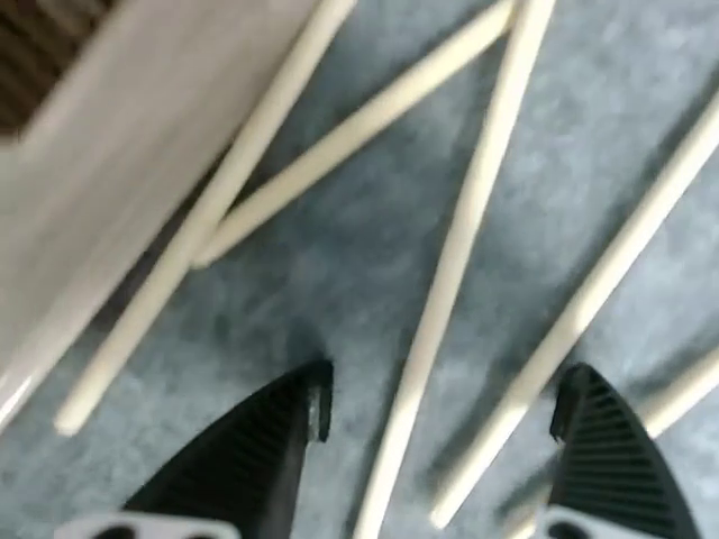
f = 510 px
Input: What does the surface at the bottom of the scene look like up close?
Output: It is a mottled grey with lighter and darker patches.
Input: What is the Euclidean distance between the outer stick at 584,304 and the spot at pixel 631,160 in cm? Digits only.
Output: 3.1
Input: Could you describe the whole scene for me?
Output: Several thin, pale wooden sticks lie scattered at different angles on a grey surface, some of them crossing. Two dark gripper fingers reach in from the bottom edge. A pale beige object with a brown area beside it fills the upper left corner.
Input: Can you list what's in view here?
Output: Thin wooden sticks, a pale flat-sided object, dark gripper fingers, a grey surface
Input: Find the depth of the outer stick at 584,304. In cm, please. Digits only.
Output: 10.8
